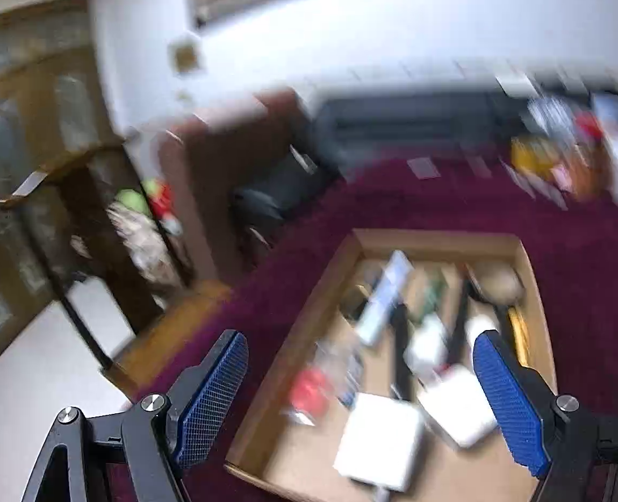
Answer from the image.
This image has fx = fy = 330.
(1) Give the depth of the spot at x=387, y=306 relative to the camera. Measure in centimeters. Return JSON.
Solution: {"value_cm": 31.4}
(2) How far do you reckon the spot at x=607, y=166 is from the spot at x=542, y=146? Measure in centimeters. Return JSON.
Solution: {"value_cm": 19.6}
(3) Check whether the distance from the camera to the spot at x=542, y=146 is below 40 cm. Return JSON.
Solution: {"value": false}
